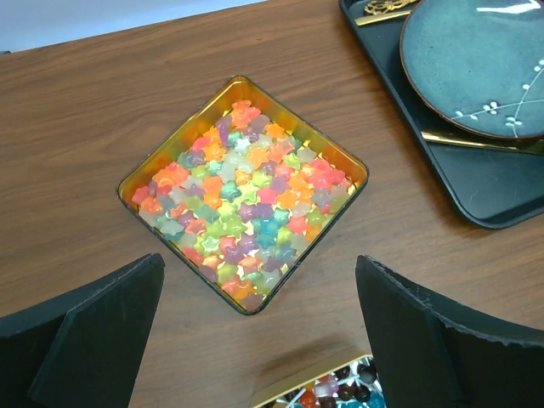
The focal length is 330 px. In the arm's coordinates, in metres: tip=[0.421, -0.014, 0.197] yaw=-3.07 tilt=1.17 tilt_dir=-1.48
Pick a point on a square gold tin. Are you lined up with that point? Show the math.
Square gold tin: pixel (178, 136)
Going straight down, the gripper lands at: (271, 289)
Error right in the picture: about -0.092 m
Error up in the picture: about 0.146 m
Picture right, in the arm's axes = (cos(yaw), sin(yaw)) = (cos(-3.07), sin(-3.07)) = (-0.997, -0.072)
Picture up, in the arm's axes = (-sin(yaw), cos(yaw)) = (0.072, -0.997)
Move = error right * picture right + error up * picture up = -0.092 * (-0.997, -0.072) + 0.146 * (0.072, -0.997) = (0.102, -0.139) m
New position = tip + move = (0.421, -0.014) + (0.102, -0.139) = (0.523, -0.153) m
Length of the move = sqrt(0.102^2 + (-0.139)^2) = 0.172 m
Lined up (within 0.02 m)? 0.172 >= 0.02, so no
